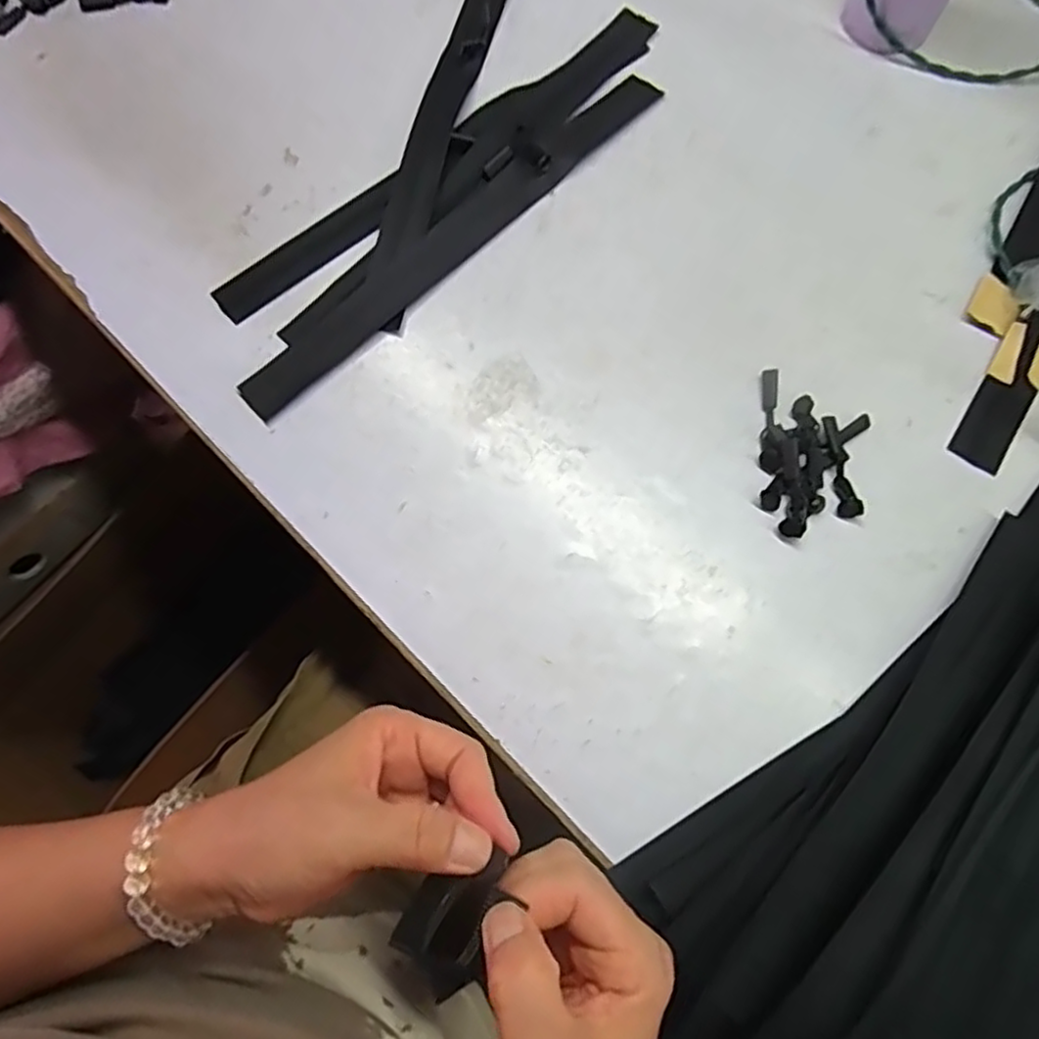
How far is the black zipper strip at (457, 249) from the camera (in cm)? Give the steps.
Edge pixels: (250, 407), (647, 82)
Actual span ≈ 33.6 cm
Span in the image = √((647 − 250)² + (407 − 82)²) = 513 px
Focal length ≈ 660 px
Depth = focal length × actual span ÷ span in the image = 660 × 33.6 ÷ 513 = 43.2 cm
